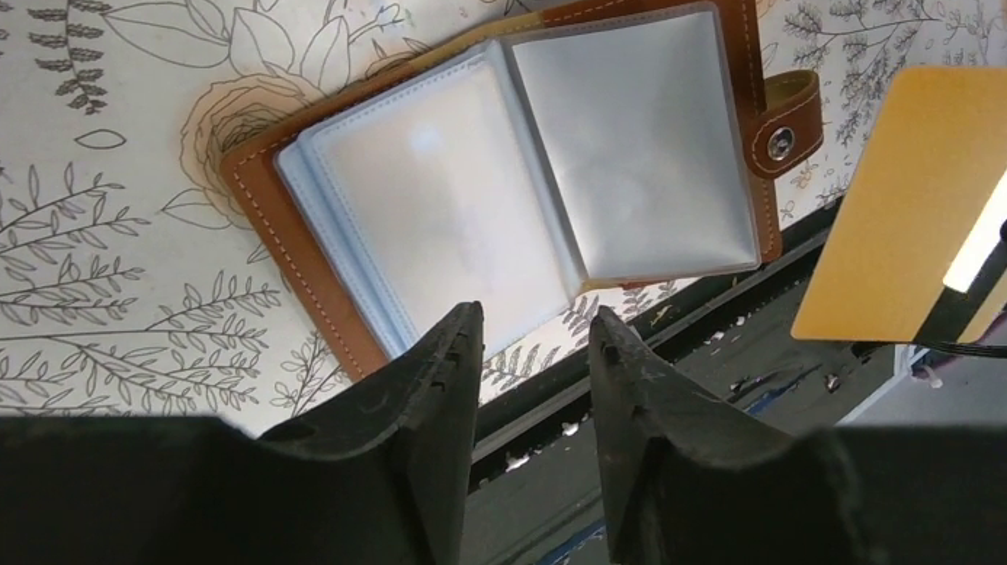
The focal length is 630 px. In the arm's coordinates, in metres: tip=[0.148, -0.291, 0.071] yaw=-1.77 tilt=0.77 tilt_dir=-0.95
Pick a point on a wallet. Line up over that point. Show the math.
Wallet: pixel (549, 164)
Where the gripper would land: (446, 255)
Error right in the image ≈ 0.037 m
Error up in the image ≈ 0.024 m
Image right, in the arm's axes = (cos(yaw), sin(yaw)) = (cos(-1.77), sin(-1.77)) = (-0.198, -0.980)
Image up, in the arm's axes = (-sin(yaw), cos(yaw)) = (0.980, -0.198)
Move = error right * image right + error up * image up = 0.037 * (-0.198, -0.980) + 0.024 * (0.980, -0.198) = (0.016, -0.041) m
Goal = tip + move = (0.148, -0.291) + (0.016, -0.041) = (0.164, -0.332) m
Distance to move = sqrt(0.016^2 + (-0.041)^2) = 0.044 m
Lined up to begin with (within 0.02 m)? 0.044 >= 0.02, so no
